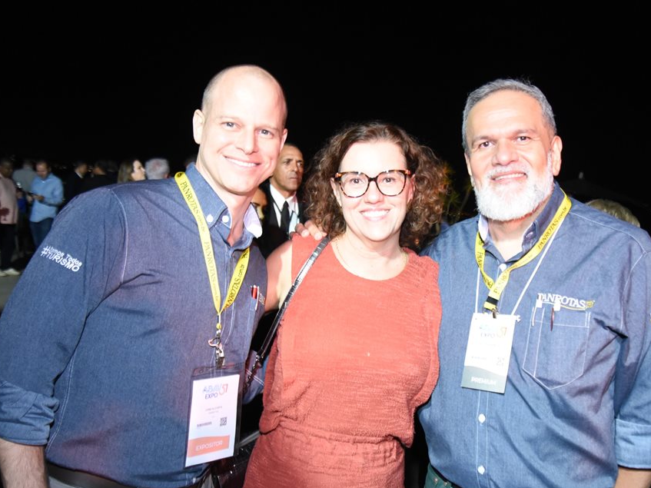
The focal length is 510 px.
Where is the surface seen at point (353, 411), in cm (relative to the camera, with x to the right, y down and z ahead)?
(10, 59, 179)

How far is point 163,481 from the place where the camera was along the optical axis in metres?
1.61

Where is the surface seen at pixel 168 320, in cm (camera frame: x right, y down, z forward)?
(-48, 23, 160)

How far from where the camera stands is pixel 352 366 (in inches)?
71.2

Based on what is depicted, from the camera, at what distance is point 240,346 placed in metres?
1.80

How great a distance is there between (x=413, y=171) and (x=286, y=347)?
91 centimetres

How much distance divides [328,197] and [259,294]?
58 cm

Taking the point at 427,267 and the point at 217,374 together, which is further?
the point at 427,267

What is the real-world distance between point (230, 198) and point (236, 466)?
41.5 inches

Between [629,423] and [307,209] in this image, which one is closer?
[629,423]

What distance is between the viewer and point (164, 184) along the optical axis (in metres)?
1.82

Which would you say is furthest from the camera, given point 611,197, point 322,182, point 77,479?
point 611,197

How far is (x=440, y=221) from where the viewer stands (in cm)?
255

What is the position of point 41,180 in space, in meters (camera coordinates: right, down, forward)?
(-5.08, -1.14, 9.69)

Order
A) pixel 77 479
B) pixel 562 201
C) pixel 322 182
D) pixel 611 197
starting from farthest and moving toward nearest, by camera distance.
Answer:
pixel 611 197 → pixel 322 182 → pixel 562 201 → pixel 77 479

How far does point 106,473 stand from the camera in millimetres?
1543

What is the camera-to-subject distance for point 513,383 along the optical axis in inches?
66.9

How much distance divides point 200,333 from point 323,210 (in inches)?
33.4

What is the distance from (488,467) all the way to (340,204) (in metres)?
1.17

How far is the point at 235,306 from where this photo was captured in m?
1.79

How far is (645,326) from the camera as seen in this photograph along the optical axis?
5.41 feet

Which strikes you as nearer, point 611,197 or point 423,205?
point 423,205

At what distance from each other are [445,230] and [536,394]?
866 mm
